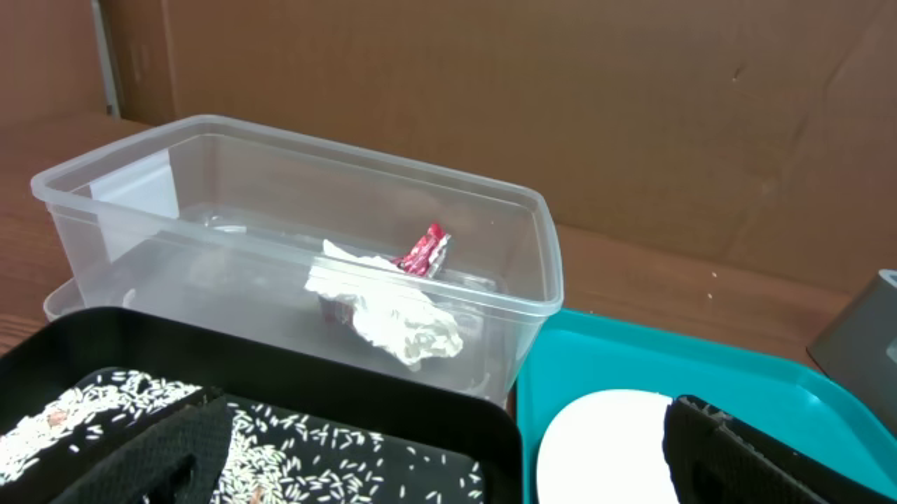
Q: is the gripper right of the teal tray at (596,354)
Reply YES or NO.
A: NO
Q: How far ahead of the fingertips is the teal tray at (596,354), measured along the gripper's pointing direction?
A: Approx. 243 mm.
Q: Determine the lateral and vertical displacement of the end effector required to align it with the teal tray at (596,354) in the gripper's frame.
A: Right 126 mm, down 179 mm.
